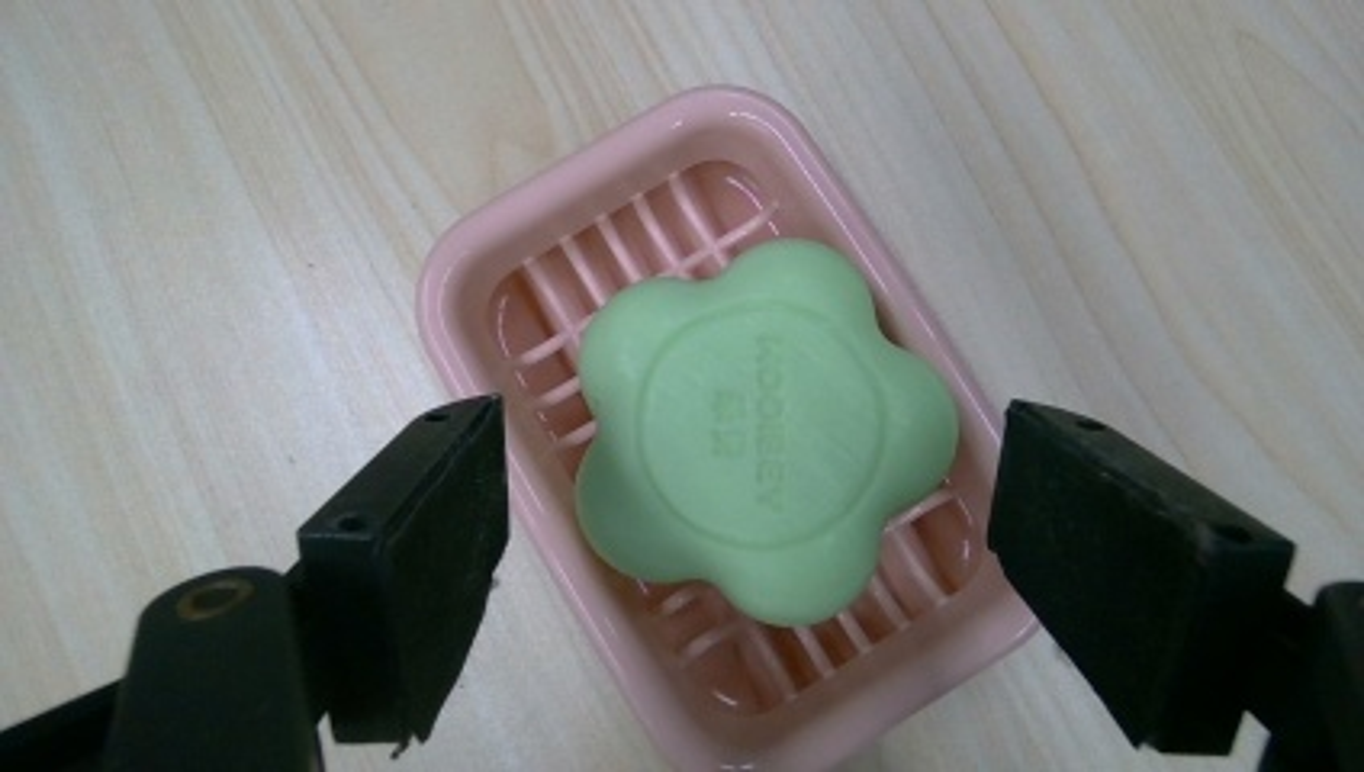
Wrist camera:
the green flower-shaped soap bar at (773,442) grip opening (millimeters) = 57
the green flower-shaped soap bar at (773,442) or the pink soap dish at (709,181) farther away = pink soap dish
